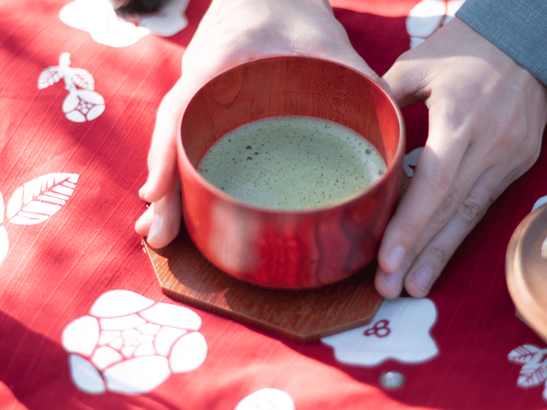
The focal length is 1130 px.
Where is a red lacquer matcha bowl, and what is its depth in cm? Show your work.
Pixel: (279, 229)
Endpoints: (277, 287), (303, 58)
Span in the image = sqrt((303 - 277)^2 + (287 - 58)^2) = 230 px
True span: about 11.7 cm
Depth = focal length * true span / span in the image = 1130 * 11.7 / 230 = 57.5 cm
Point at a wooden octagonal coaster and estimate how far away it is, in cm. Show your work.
Pixel: (264, 301)
Endpoints: (154, 269), (372, 318)
Span in the image = sqrt((372 - 154)^2 + (318 - 269)^2) = 223 px
True span: about 11.8 cm
Depth = focal length * true span / span in the image = 1130 * 11.8 / 223 = 59.8 cm
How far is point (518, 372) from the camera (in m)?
0.577
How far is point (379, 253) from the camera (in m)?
0.584
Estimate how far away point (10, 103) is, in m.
0.698
